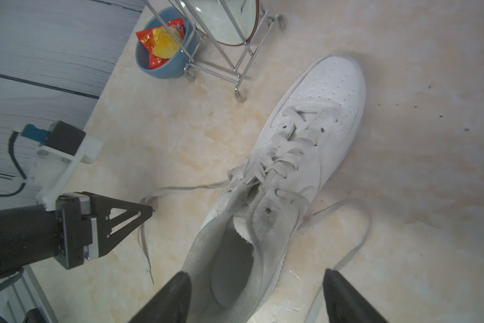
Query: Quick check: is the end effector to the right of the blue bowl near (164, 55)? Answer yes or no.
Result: Yes.
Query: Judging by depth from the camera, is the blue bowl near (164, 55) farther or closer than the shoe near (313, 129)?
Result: Farther.
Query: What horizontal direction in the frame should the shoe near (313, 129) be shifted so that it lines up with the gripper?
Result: Left.
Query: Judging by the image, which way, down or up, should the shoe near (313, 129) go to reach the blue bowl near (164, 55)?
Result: Up.
